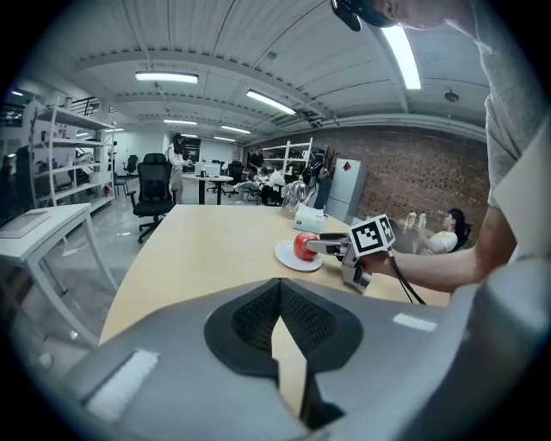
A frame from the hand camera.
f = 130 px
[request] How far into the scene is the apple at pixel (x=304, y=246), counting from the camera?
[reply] 35.1cm
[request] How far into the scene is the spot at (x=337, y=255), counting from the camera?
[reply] 28.7cm
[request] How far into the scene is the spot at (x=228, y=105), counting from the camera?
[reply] 289.8cm
